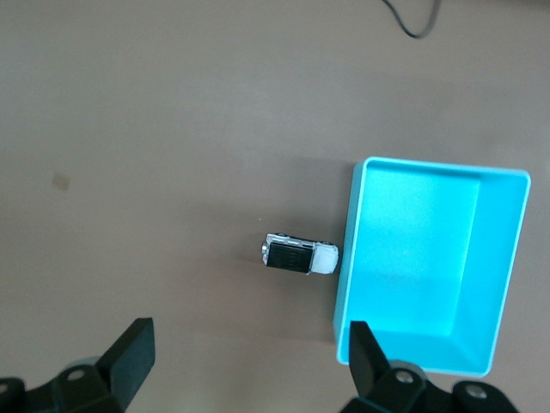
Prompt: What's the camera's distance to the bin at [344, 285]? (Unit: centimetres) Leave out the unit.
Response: 51.3

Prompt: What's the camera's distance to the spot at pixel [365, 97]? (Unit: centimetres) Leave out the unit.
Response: 55.5

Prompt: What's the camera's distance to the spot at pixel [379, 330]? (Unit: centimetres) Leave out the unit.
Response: 60.6

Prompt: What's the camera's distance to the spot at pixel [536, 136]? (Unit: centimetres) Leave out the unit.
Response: 56.2

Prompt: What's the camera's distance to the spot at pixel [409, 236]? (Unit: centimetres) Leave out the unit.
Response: 58.6

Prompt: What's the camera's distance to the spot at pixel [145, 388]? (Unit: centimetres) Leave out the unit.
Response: 63.1

